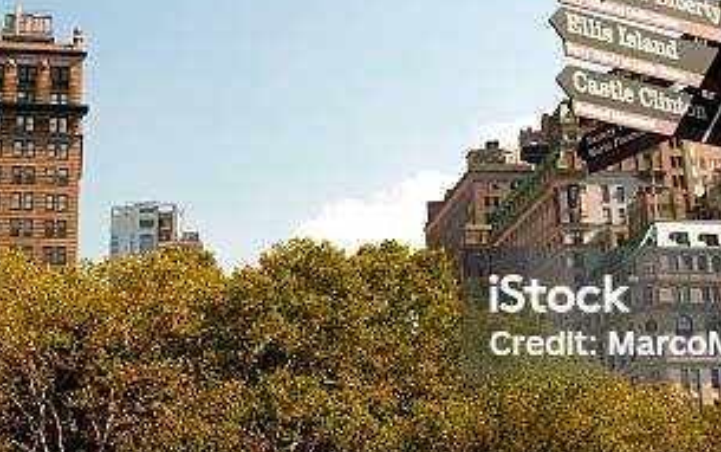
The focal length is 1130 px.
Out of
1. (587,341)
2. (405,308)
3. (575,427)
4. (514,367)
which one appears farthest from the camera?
(405,308)

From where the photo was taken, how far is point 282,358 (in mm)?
40325

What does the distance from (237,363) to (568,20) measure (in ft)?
112

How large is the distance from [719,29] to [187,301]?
32795 millimetres

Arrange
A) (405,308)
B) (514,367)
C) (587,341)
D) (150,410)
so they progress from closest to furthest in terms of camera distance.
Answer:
(587,341) → (514,367) → (150,410) → (405,308)

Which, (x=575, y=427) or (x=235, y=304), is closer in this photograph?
(x=575, y=427)

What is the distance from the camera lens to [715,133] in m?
6.67

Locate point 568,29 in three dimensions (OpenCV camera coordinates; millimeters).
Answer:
(1173, -1108, 6360)

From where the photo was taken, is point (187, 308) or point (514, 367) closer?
point (514, 367)

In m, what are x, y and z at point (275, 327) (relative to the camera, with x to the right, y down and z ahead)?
(-2.95, 3.50, 39.22)

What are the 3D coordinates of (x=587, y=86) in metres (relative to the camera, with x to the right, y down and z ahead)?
(1.29, -0.79, 6.41)

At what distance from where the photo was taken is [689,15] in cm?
662

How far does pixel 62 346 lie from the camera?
36813 millimetres

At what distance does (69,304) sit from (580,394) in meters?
16.3

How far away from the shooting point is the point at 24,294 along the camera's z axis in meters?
36.8

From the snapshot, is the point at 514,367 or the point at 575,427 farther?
the point at 575,427

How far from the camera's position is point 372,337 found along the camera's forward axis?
134 ft

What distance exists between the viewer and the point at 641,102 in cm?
663

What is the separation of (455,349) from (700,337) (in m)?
36.0

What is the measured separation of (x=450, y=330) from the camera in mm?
43706

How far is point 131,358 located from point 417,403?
9.48 metres

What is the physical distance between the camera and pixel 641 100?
6636 millimetres

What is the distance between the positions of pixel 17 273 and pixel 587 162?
34269mm
